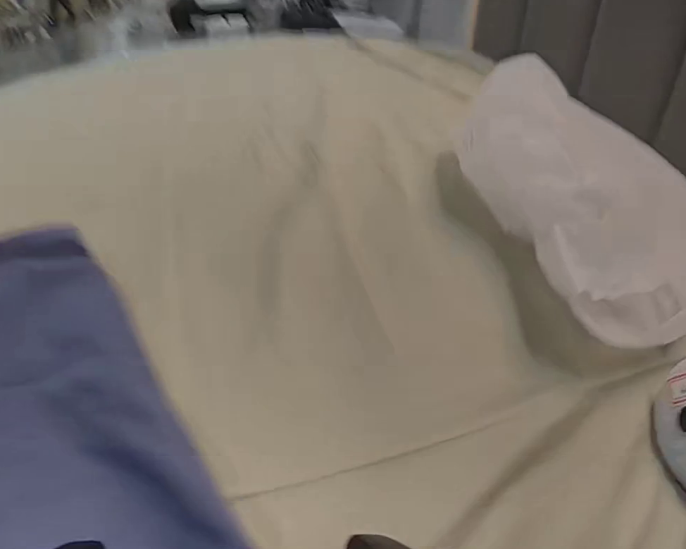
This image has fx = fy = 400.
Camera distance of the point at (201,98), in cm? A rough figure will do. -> 39 centimetres
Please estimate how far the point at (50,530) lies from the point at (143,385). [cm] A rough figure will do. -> 7 centimetres
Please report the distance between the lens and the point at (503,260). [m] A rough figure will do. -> 0.25 metres
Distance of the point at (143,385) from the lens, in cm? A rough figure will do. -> 14 centimetres
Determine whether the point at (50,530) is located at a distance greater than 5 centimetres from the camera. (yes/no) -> yes
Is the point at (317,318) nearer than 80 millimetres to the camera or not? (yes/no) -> no
